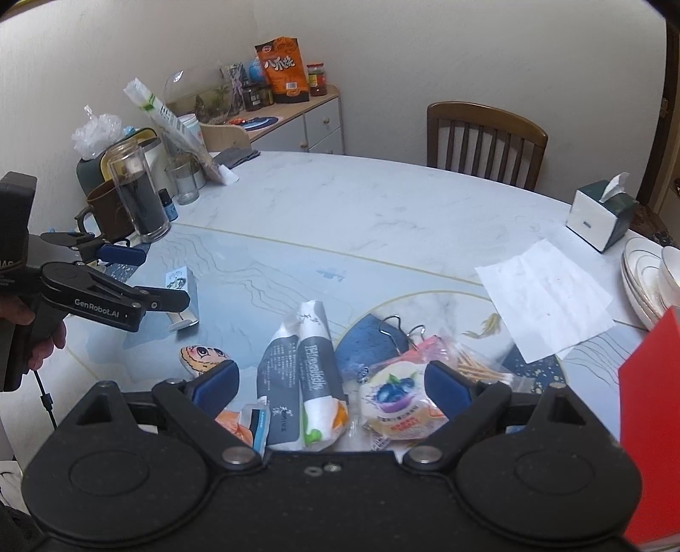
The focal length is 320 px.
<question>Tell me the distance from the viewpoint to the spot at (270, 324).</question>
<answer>The camera is 13.4 inches from the spot at (270, 324).</answer>
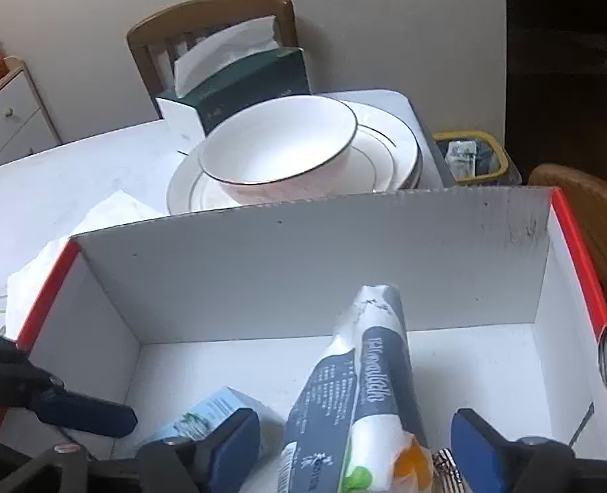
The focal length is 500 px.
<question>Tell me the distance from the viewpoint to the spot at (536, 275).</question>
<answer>The camera is 10.3 inches from the spot at (536, 275).</answer>
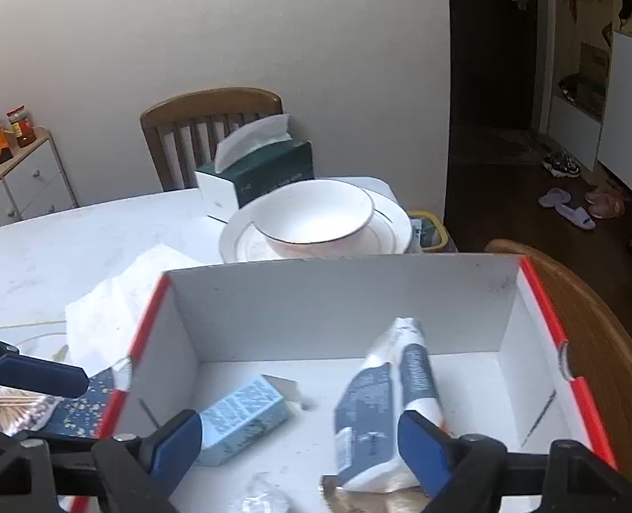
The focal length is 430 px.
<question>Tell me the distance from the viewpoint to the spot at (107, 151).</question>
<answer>The camera is 50.8 inches from the spot at (107, 151).</answer>
